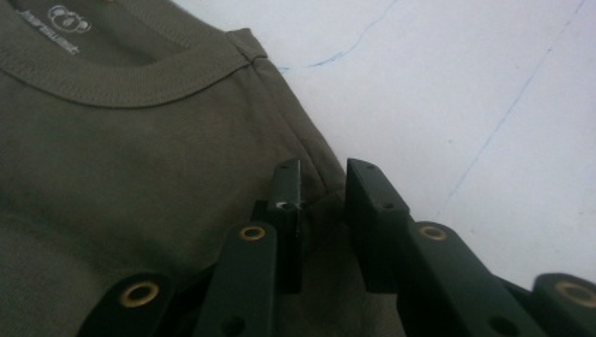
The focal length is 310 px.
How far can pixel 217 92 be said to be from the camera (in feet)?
0.384

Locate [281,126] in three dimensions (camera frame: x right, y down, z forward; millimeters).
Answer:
(-6, -15, 109)

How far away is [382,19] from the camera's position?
0.150m

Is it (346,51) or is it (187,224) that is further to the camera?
(346,51)

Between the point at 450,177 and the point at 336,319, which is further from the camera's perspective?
the point at 450,177

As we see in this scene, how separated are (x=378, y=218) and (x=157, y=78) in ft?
0.321

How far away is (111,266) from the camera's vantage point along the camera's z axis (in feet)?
0.293

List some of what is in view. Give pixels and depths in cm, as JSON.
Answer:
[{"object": "collar", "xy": [139, 84], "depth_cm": 11.6}, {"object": "shirt", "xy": [104, 162], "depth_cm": 10.0}]

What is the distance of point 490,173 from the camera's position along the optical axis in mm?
121

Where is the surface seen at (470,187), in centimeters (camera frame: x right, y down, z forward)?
(6.7, 0.7, 11.9)

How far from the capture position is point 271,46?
143mm

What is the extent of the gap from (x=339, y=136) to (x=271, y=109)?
3.1cm

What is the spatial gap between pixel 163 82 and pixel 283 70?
0.050 meters

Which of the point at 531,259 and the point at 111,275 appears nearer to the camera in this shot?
the point at 111,275

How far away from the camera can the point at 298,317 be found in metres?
0.086

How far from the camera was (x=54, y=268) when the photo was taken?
8.8cm

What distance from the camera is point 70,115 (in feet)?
0.350

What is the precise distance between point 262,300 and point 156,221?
58 millimetres
